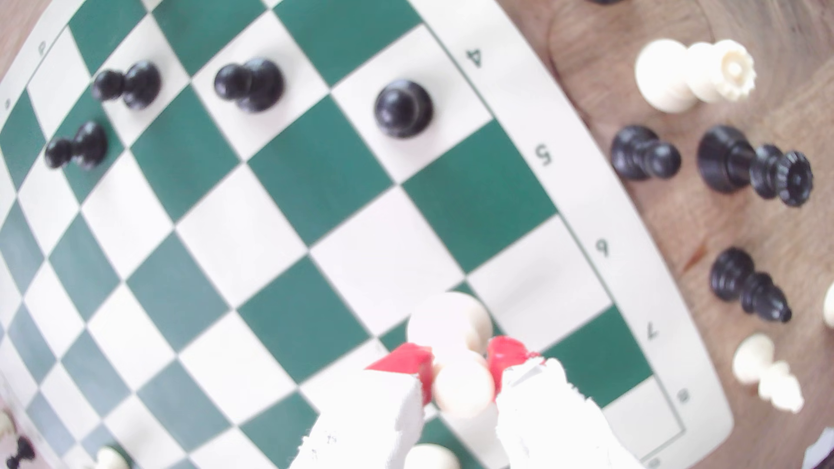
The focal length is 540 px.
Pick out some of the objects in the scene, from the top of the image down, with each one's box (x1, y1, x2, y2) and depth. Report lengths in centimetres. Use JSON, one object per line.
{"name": "green white chess board", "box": [0, 0, 732, 469], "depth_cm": 16.9}
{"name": "black chess pawn", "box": [214, 58, 285, 113], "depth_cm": 14.8}
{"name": "black chess pawn", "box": [92, 61, 162, 110], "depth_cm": 15.0}
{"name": "black chess pawn", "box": [375, 80, 434, 139], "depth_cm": 13.4}
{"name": "black chess pawn", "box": [44, 121, 107, 170], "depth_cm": 15.4}
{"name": "black chess pawn", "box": [698, 125, 813, 207], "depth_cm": 15.0}
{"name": "black chess pawn", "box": [611, 126, 682, 180], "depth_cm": 15.3}
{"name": "black chess pawn", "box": [710, 248, 792, 323], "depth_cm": 16.2}

